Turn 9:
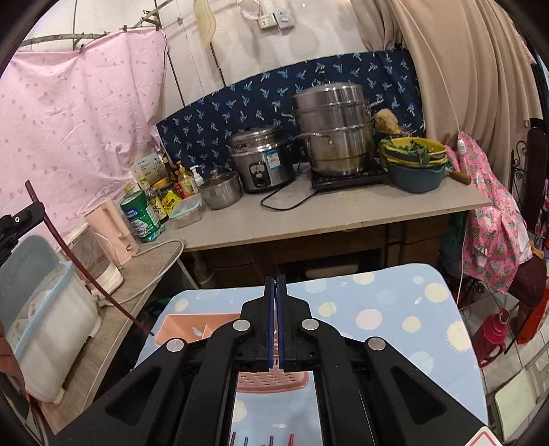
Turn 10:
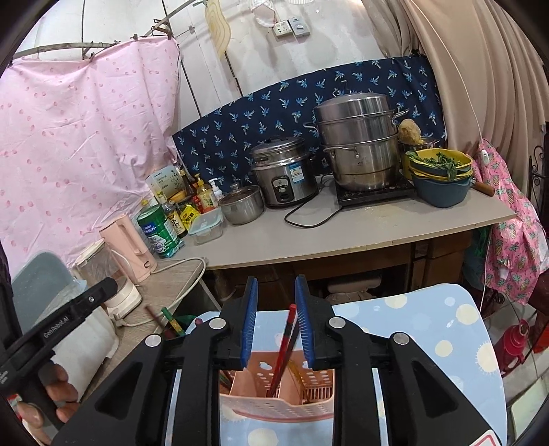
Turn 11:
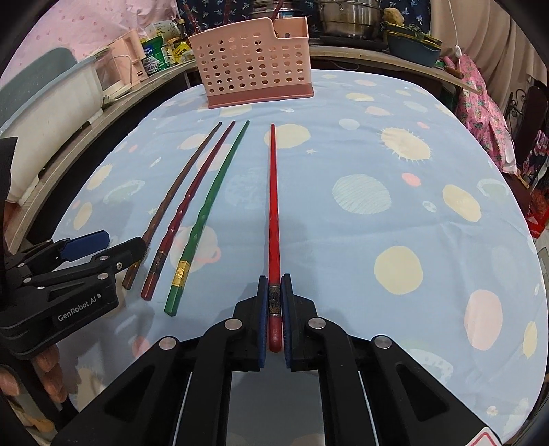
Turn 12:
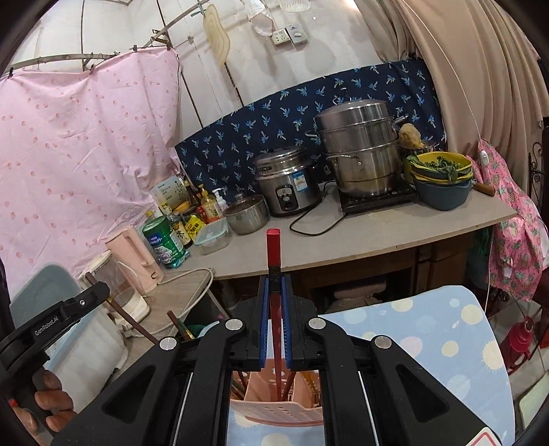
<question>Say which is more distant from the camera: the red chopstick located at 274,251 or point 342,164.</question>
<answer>Point 342,164 is farther.</answer>
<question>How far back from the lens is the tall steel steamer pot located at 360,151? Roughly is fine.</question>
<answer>That's 599 millimeters.</answer>
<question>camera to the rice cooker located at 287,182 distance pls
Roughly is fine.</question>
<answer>I'd estimate 803 millimeters.</answer>
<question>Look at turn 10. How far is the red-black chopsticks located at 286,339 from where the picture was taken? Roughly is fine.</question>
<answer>199 millimeters or so.</answer>
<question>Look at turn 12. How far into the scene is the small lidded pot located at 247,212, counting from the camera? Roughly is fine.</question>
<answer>It's roughly 843 millimeters from the lens.</answer>
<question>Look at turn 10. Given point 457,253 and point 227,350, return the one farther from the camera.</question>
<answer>Point 457,253 is further away.</answer>
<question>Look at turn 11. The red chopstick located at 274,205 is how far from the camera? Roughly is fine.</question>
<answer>Approximately 163 millimeters.</answer>
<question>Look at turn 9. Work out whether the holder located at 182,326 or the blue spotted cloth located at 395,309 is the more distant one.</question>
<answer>the blue spotted cloth</answer>
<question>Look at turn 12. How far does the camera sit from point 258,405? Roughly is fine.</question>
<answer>It's roughly 187 millimeters from the lens.</answer>
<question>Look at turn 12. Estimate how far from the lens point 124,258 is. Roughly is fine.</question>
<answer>It's 591 millimeters away.</answer>
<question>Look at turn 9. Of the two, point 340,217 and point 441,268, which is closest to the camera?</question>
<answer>Closer: point 340,217</answer>
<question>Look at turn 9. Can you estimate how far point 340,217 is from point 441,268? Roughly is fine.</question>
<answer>~689 millimeters</answer>
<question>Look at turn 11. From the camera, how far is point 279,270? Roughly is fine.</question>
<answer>I'd say 132 millimeters.</answer>
